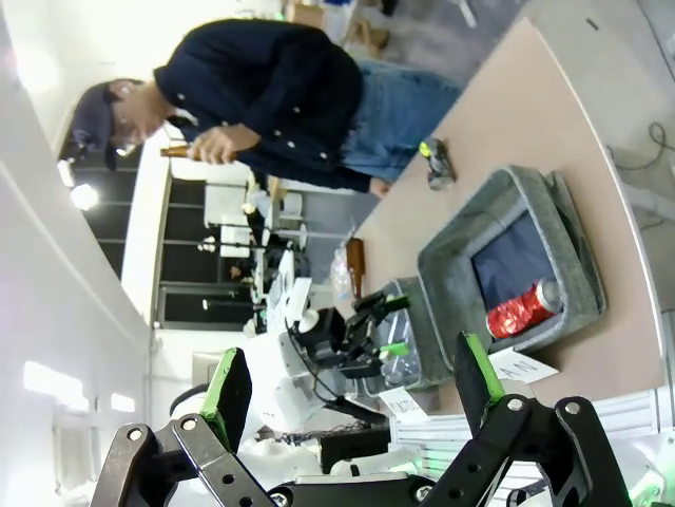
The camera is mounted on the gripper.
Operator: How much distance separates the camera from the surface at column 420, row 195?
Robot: 89.5 centimetres.
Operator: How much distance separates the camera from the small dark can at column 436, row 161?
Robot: 73.8 centimetres.
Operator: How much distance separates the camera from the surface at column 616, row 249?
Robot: 36.7 centimetres.
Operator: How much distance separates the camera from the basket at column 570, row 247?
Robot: 39.8 centimetres.
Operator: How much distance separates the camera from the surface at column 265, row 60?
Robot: 79.6 centimetres.
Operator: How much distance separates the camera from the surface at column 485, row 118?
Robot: 62.2 centimetres.
